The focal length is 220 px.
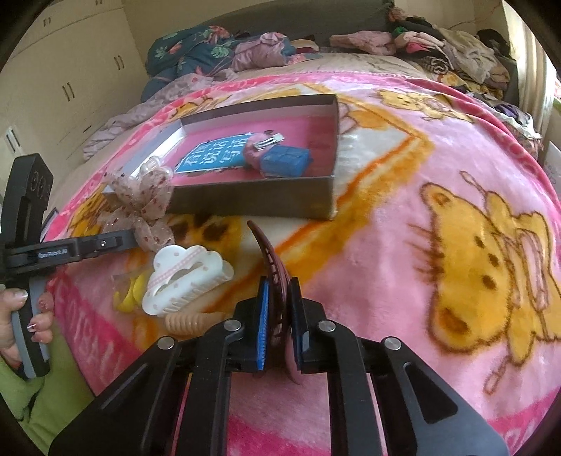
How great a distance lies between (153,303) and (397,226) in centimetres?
19.2

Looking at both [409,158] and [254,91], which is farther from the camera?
[254,91]

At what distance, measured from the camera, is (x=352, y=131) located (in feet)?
0.828

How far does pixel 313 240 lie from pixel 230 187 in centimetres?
7.5

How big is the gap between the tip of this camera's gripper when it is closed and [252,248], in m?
0.050

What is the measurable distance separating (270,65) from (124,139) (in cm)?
84.4

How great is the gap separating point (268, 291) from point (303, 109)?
0.298 metres

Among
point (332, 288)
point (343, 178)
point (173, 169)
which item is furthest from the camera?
point (173, 169)

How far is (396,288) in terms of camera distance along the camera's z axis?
0.394 feet

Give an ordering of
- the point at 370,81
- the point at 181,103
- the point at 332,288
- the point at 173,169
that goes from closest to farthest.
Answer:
the point at 332,288, the point at 173,169, the point at 370,81, the point at 181,103

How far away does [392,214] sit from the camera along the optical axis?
15.3 centimetres

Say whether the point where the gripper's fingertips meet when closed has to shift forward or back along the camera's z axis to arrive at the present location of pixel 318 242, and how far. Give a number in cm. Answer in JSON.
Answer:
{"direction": "forward", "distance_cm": 2.7}

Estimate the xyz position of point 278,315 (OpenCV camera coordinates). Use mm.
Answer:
(0, 41, 100)

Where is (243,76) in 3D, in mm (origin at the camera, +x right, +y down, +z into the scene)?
(-176, -761, 862)

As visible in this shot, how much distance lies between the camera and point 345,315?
119 millimetres

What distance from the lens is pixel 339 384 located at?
0.162 feet

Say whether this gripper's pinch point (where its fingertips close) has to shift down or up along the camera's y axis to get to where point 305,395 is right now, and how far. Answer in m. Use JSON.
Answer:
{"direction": "down", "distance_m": 0.057}

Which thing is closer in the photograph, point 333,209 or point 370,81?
point 333,209

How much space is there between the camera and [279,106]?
307mm

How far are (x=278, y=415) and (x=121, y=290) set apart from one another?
0.174m

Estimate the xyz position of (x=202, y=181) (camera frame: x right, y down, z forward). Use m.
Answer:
(-0.089, -0.057, 0.237)

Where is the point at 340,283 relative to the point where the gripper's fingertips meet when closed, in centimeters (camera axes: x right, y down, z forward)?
(3.9, -0.2, 0.4)

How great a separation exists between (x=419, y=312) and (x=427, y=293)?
0.048 feet

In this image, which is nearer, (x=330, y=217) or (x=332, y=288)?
(x=332, y=288)

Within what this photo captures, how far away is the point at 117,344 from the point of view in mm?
138

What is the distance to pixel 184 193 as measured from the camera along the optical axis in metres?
0.179

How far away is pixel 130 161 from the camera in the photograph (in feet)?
0.883
